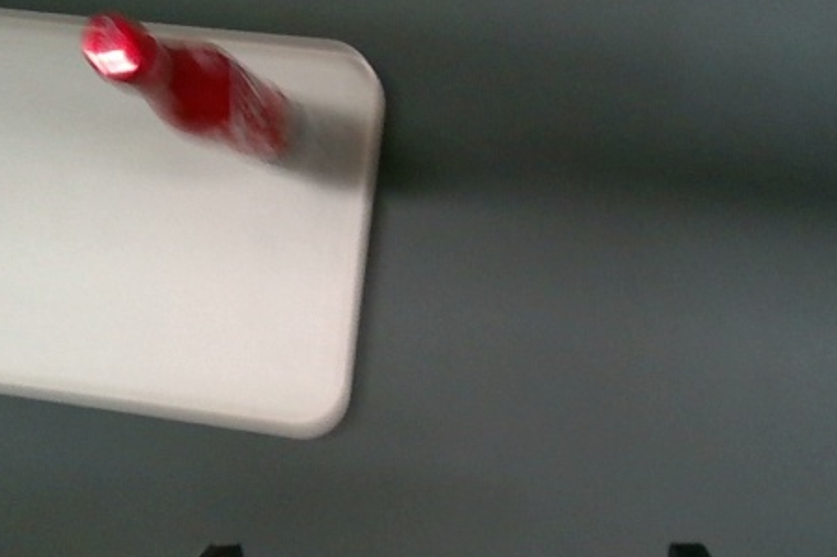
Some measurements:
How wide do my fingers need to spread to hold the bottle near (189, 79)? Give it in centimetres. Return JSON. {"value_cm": 4.8}
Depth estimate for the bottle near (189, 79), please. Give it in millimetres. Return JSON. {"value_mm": 371}
